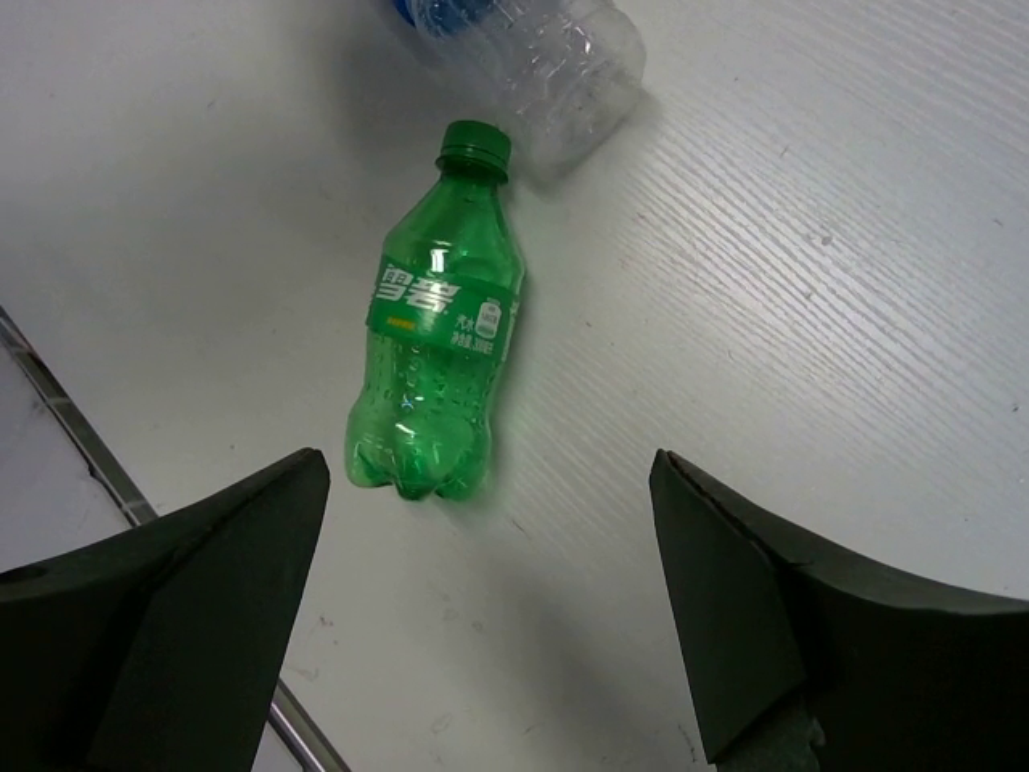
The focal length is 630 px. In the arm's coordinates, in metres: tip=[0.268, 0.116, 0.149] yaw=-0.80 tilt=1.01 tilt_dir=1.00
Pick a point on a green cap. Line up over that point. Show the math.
Green cap: pixel (473, 140)
Where the gripper would land: (604, 458)
Offset right in the picture: about -0.046 m
Offset up in the picture: about 0.133 m
Picture right, in the arm's axes = (cos(yaw), sin(yaw)) = (cos(-0.80), sin(-0.80)) = (0.697, -0.717)
Picture up, in the arm's axes = (-sin(yaw), cos(yaw)) = (0.717, 0.697)
Move = offset right * picture right + offset up * picture up = -0.046 * (0.697, -0.717) + 0.133 * (0.717, 0.697) = (0.063, 0.126) m
New position = tip + move = (0.268, 0.116) + (0.063, 0.126) = (0.331, 0.242) m
Distance to move = sqrt(0.063^2 + 0.126^2) = 0.141 m
Lined up to begin with (within 0.02 m)? 0.141 >= 0.02, so no
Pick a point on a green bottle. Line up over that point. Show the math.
Green bottle: pixel (444, 296)
Where the gripper would land: (604, 458)
Offset right in the picture: about -0.051 m
Offset up in the picture: about 0.062 m
Picture right, in the arm's axes = (cos(yaw), sin(yaw)) = (cos(-0.80), sin(-0.80)) = (0.697, -0.717)
Picture up, in the arm's axes = (-sin(yaw), cos(yaw)) = (0.717, 0.697)
Move = offset right * picture right + offset up * picture up = -0.051 * (0.697, -0.717) + 0.062 * (0.717, 0.697) = (0.009, 0.080) m
New position = tip + move = (0.268, 0.116) + (0.009, 0.080) = (0.277, 0.196) m
Distance to move = sqrt(0.009^2 + 0.080^2) = 0.081 m
Lined up to begin with (within 0.02 m)? 0.081 >= 0.02, so no
